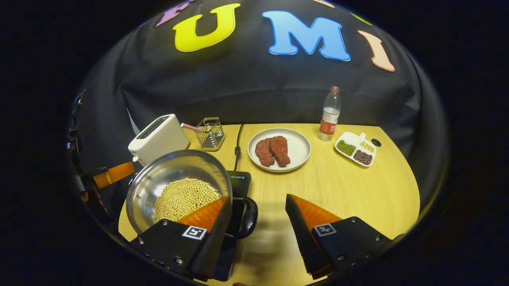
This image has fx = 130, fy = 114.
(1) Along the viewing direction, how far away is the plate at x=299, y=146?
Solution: 43.1 centimetres
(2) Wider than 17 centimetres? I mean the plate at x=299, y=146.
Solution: yes
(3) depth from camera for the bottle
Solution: 34.3 centimetres
